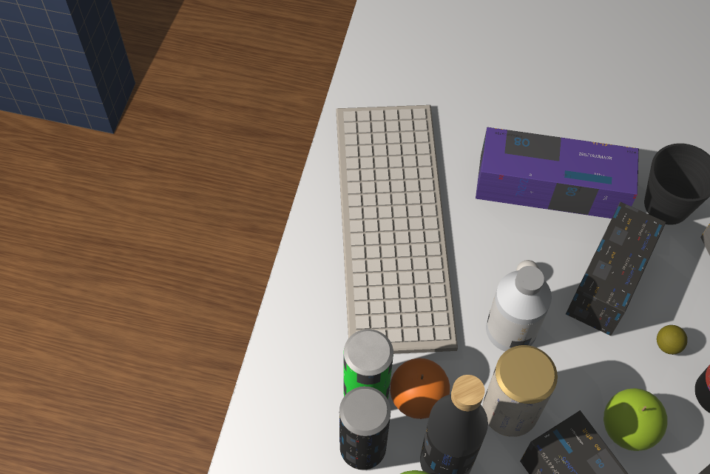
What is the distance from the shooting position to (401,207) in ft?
4.138

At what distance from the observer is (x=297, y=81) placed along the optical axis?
2.202 m

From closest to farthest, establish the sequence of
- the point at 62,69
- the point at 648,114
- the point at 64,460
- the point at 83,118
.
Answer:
the point at 648,114 < the point at 64,460 < the point at 62,69 < the point at 83,118

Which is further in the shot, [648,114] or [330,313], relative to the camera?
[648,114]

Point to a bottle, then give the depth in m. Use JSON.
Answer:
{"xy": [455, 429], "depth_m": 0.964}

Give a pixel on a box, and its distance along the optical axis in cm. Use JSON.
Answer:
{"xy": [556, 172], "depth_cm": 123.0}

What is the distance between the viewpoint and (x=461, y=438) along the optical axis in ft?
3.188

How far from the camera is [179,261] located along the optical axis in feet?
6.498

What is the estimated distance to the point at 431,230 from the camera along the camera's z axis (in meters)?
1.245

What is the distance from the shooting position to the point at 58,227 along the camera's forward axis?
2016mm

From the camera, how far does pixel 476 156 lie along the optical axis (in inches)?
52.00

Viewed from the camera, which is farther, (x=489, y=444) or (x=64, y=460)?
(x=64, y=460)

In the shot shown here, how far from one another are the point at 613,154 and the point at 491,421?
0.379 m

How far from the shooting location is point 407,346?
1172 mm

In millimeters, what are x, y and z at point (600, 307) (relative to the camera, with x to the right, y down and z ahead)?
(289, 83, 1154)

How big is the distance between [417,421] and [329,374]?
0.118 m

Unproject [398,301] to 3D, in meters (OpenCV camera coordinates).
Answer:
(0.053, 0.078, 1.198)

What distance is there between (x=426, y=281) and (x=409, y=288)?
0.077 feet

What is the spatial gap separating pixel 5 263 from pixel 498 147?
45.58 inches
